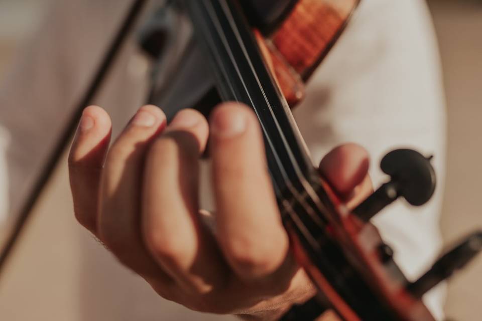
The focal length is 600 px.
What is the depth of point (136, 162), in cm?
21.5
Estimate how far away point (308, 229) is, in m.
0.200
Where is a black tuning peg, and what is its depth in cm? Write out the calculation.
Location: (401, 182)
Edge pixels: (357, 215), (430, 158)
Size in the image = √((430 - 357)² + (215 - 158)²) = 93 px
True size ≈ 3.2 cm
Distance from the camera = focal length × true size / size in the image = 600 × 3.2 / 93 = 20.6 cm
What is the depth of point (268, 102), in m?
0.238
